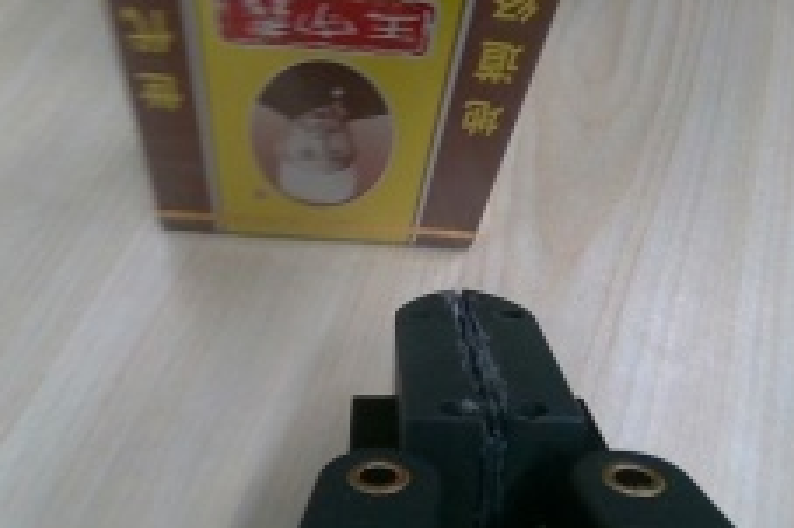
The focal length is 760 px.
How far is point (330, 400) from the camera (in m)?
0.129
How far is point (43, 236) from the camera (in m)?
0.139
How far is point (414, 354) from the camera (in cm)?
9.0
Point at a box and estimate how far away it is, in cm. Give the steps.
Position in the image: (334, 12)
Opposite edges: (124, 66), (533, 66)
Span in pixels = 533 - 124 = 409 px
Actual span ≈ 5.8 cm
Depth = focal length · actual span / span in pixels = 760 · 5.8 / 409 = 10.8 cm
